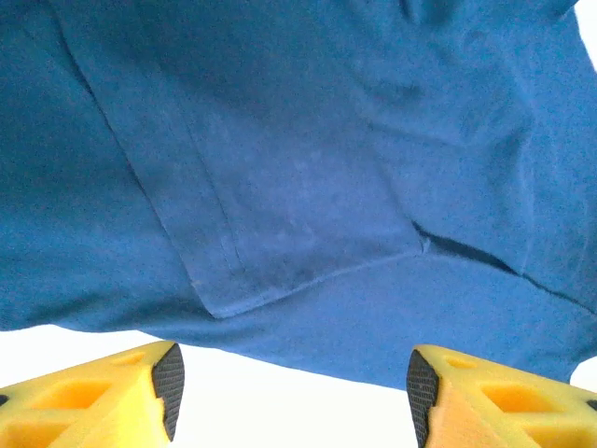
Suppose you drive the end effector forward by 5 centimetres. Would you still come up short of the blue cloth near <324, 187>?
yes
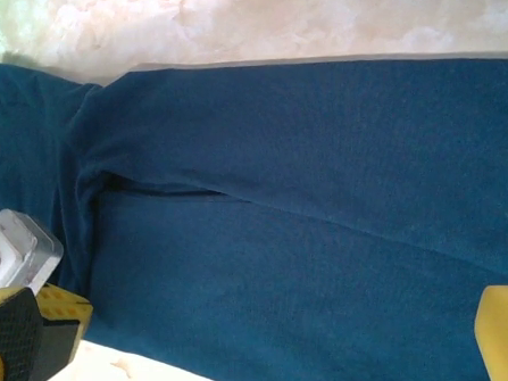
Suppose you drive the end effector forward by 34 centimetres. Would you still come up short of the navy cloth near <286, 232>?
no
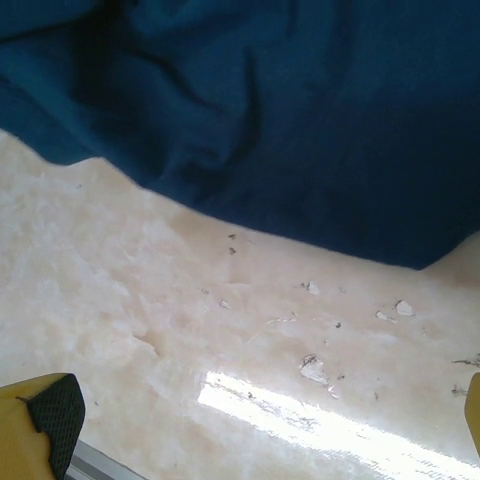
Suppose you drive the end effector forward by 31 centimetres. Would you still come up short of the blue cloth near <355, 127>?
no
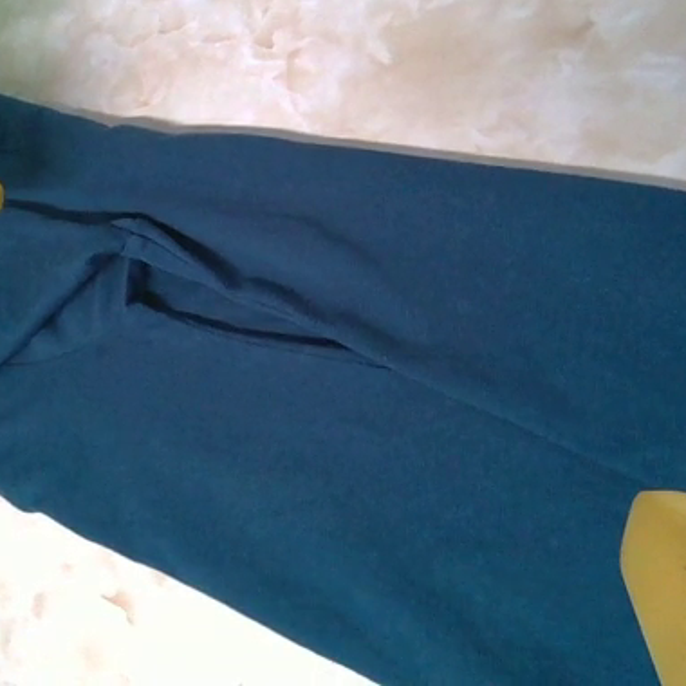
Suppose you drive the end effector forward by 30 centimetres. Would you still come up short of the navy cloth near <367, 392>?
no
